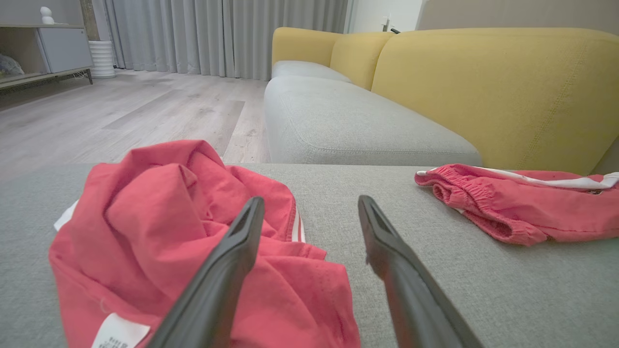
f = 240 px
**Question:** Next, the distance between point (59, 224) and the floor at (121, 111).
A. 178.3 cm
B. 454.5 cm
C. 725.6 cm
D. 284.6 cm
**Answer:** A.

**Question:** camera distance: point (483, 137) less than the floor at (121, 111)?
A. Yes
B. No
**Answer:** A.

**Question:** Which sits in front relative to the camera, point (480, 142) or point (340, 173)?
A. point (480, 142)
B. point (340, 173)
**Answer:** B.

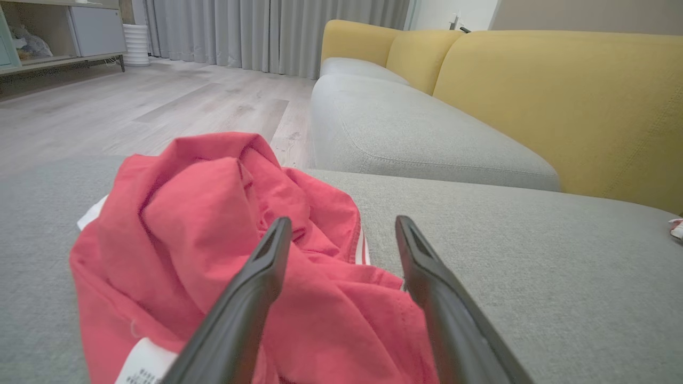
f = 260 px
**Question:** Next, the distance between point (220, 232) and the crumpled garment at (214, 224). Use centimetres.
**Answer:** 0.4 cm

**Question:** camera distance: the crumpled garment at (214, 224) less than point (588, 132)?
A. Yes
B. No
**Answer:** A.

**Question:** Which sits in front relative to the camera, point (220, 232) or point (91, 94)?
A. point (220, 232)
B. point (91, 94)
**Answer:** A.

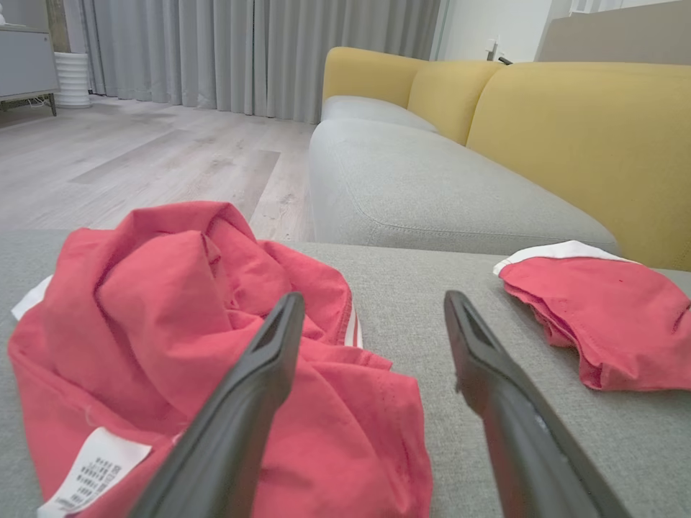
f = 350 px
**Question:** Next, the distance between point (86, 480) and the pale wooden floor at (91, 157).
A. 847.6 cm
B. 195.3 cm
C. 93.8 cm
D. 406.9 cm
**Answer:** B.

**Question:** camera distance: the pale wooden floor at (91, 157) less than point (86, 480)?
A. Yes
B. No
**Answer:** B.

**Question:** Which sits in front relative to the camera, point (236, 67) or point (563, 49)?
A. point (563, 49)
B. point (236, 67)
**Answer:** A.

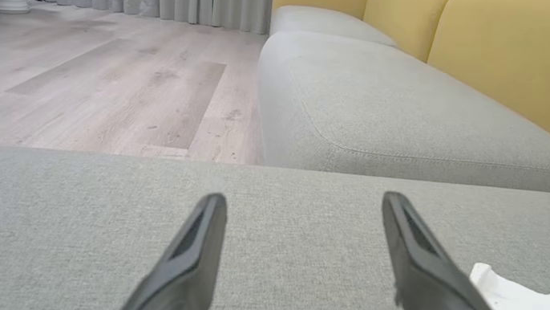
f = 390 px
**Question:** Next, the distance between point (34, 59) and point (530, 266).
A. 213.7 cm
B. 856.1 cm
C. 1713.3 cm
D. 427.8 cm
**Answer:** A.

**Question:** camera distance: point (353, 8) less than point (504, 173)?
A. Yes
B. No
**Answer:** B.

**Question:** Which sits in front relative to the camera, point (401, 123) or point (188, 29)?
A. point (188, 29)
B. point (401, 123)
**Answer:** B.

